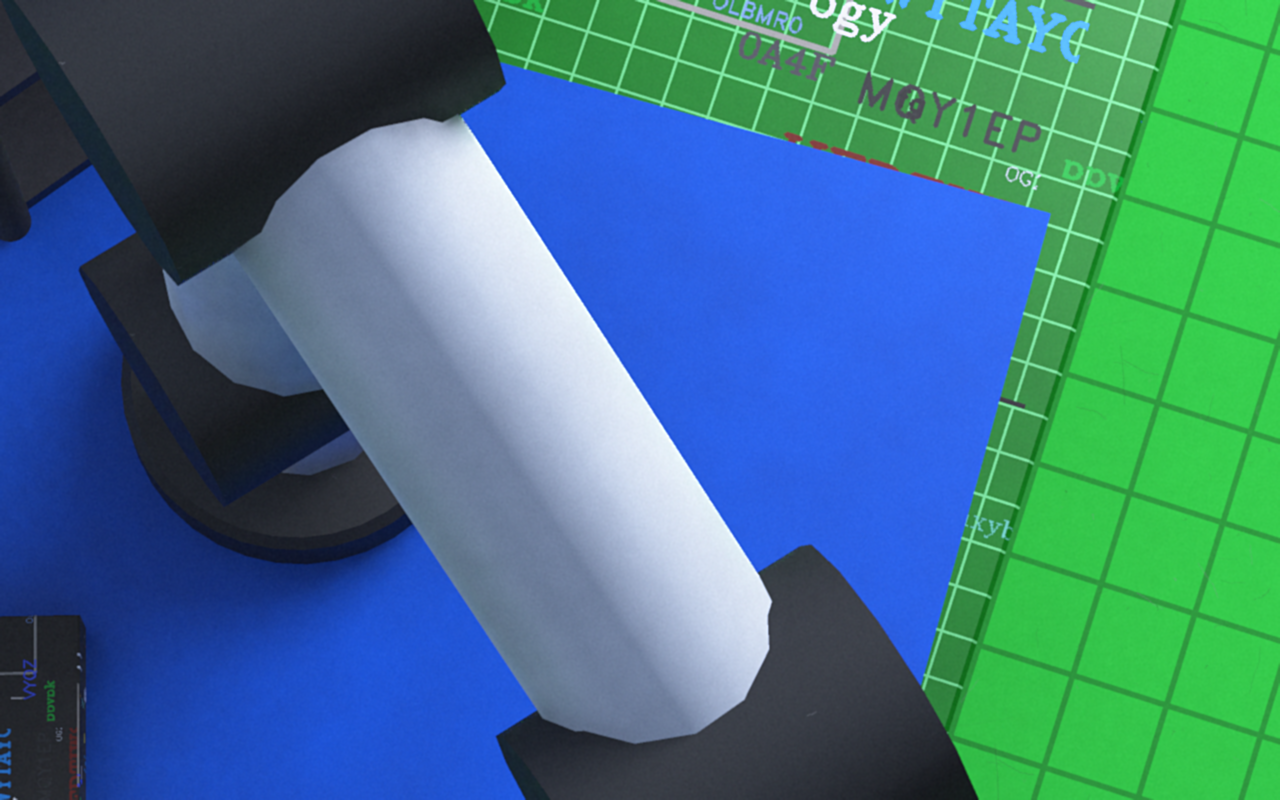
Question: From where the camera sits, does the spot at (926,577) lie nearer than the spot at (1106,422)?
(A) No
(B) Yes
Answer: B

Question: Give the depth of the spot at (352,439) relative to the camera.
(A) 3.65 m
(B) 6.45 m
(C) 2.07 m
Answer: C

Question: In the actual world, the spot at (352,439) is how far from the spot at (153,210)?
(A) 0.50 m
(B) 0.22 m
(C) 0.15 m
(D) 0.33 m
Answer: A

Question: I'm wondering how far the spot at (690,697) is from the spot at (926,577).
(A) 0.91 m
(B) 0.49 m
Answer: B

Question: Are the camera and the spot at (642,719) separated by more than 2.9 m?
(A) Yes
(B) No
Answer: B

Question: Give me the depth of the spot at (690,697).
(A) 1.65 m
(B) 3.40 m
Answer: A

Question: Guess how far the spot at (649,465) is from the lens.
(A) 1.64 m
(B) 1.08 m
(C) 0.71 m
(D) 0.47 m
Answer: A

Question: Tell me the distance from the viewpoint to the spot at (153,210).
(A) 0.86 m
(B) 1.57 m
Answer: B

